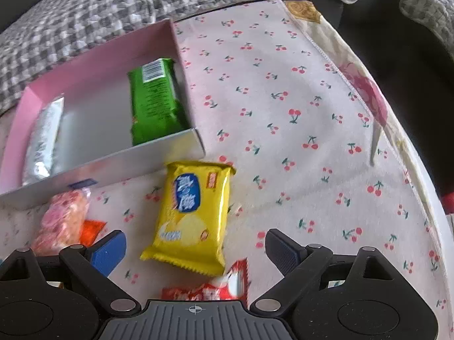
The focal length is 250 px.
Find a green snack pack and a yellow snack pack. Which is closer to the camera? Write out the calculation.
Green snack pack: pixel (158, 109), depth ~ 20.8 cm
Yellow snack pack: pixel (192, 217), depth ~ 18.2 cm
Comparison: 18.2 < 20.8
Closer to the camera: yellow snack pack
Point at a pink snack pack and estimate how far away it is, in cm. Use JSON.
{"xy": [64, 218], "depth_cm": 18.6}
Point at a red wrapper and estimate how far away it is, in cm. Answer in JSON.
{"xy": [231, 285], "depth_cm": 15.3}
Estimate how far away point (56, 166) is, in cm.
27.1
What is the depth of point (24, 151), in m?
0.282
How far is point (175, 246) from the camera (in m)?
0.178
